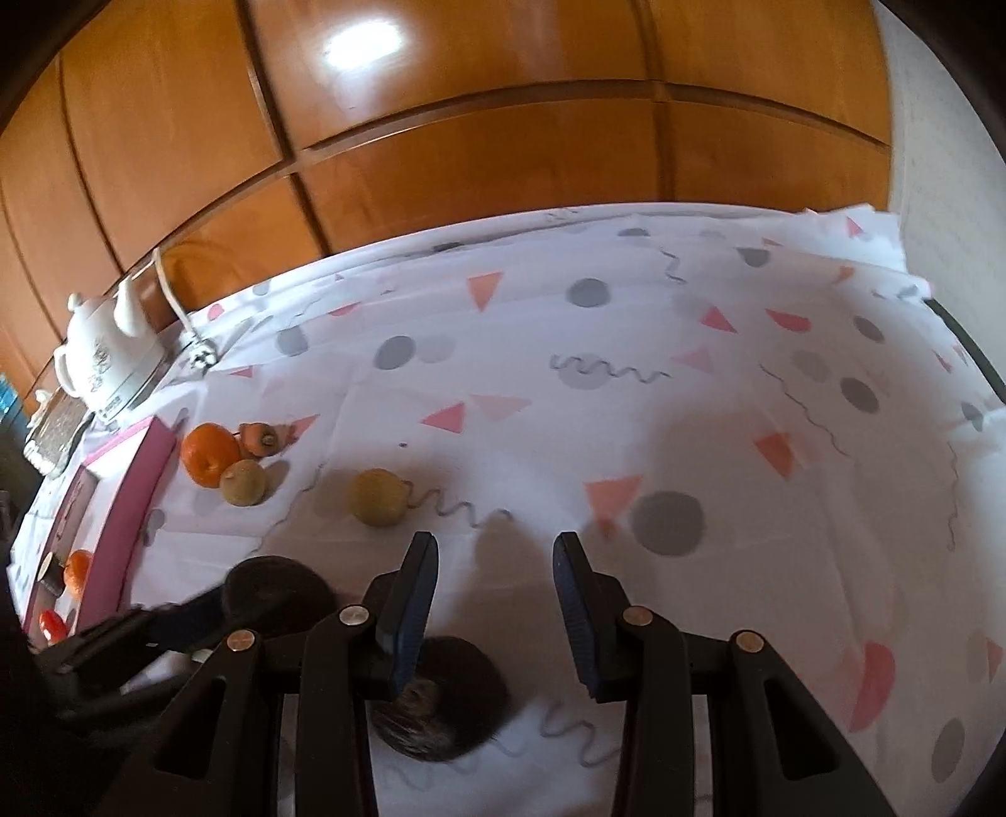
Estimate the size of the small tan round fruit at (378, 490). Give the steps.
Real size: about 2.5 cm
Opposite edges: (378, 468), (378, 526)
Apparent size = 526 - 468 = 58 px
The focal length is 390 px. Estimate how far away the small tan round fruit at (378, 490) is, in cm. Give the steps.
Distance = focal length * real size / apparent size = 390 * 2.5 / 58 = 16.8 cm
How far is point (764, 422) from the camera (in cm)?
15.8
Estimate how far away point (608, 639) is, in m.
0.071
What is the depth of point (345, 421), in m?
0.219
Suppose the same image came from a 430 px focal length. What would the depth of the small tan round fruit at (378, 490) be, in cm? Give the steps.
Distance = focal length * real size / apparent size = 430 * 2.5 / 58 = 18.5 cm
